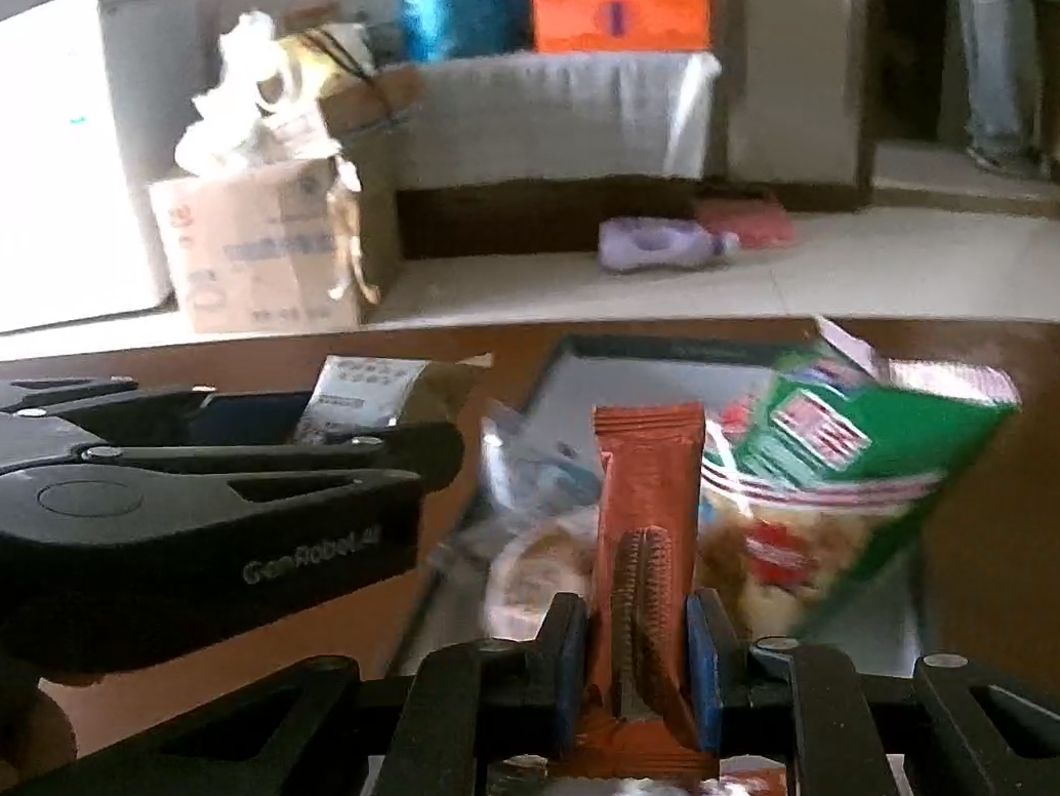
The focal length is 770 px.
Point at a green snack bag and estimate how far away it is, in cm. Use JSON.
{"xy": [824, 476], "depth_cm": 24.8}
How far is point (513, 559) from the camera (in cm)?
24.0
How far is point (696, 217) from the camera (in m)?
1.98
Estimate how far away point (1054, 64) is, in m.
2.75
